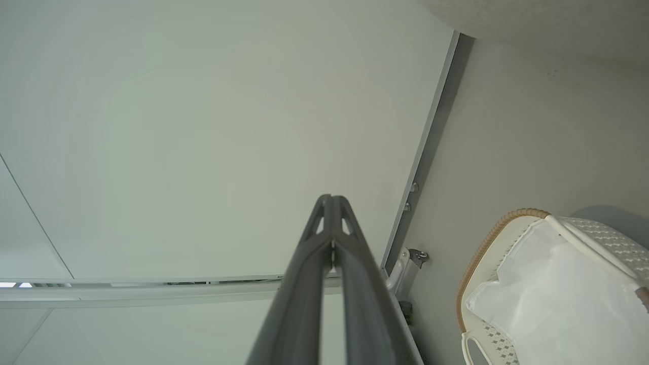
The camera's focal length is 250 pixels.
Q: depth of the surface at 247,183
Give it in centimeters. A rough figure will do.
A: The depth is 80 centimeters.
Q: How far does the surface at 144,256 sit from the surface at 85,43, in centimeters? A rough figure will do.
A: Looks like 69 centimeters.
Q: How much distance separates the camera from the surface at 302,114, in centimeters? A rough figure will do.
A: Around 71 centimeters.
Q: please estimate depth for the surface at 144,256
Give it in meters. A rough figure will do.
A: 0.90 meters, roughly.
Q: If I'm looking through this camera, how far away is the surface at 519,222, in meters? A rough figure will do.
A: Its depth is about 0.40 meters.
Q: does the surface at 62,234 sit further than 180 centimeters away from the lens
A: no
